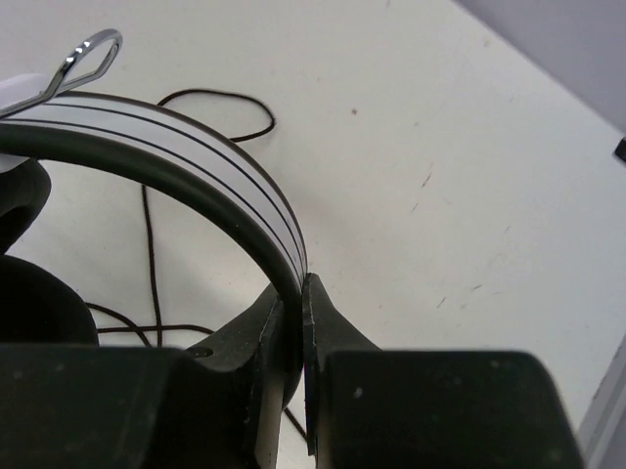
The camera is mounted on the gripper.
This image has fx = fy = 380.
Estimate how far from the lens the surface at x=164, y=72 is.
approx. 41.0 cm
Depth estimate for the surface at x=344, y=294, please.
approx. 38.6 cm
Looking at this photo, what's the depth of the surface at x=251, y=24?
approx. 43.8 cm
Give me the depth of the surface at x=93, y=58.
approx. 40.1 cm
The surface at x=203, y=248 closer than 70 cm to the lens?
yes
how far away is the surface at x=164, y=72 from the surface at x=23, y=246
approx. 22.4 cm
